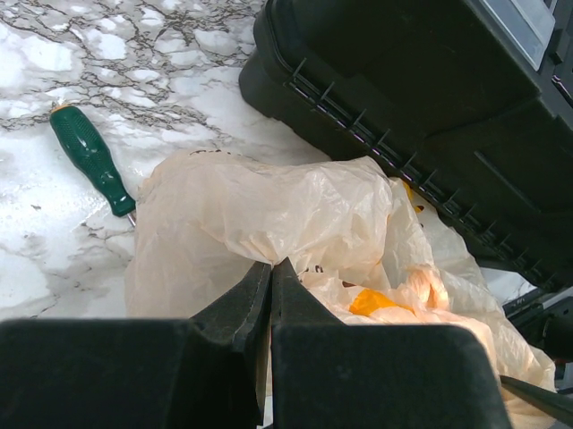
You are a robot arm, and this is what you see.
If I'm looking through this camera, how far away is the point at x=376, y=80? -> 22.7 cm.
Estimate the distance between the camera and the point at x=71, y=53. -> 26.8 cm.
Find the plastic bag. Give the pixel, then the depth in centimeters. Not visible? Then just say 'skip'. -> x=269, y=201, 15.4 cm
